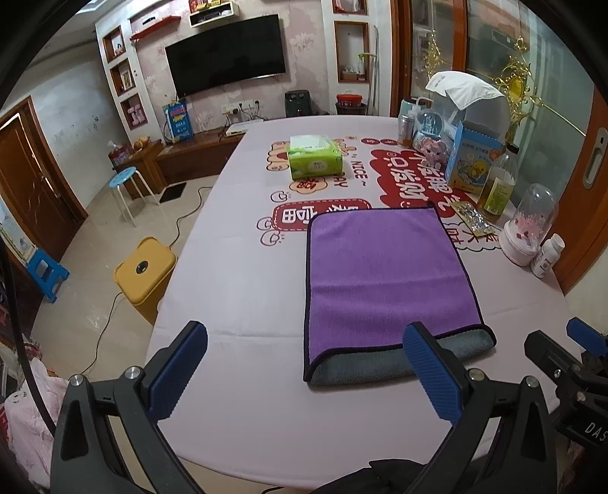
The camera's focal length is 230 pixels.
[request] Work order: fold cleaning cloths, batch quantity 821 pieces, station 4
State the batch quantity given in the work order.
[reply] The batch quantity is 821 pieces.
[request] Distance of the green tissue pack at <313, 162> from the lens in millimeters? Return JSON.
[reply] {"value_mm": 545}
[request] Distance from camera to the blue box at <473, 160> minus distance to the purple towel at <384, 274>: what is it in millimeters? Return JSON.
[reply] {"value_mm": 62}
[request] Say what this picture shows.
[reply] A purple cloth with dark edging lies on a table covered by a pale pink cloth, with gripper jaws in the foreground and a living room behind.
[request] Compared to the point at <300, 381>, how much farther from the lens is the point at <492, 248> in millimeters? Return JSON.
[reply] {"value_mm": 103}
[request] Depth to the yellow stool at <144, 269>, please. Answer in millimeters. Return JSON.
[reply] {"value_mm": 846}
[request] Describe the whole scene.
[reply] A table with a pale, red-printed cloth fills the middle of a room, holding a purple cloth with one edge folded over, a green tissue box and a group of bottles and other items on the right. Behind it, a television hangs on a patterned wall between built-in shelves, and stools stand on the tiled floor to the left. Black gripper jaws with blue pads reach in from the bottom of the view.
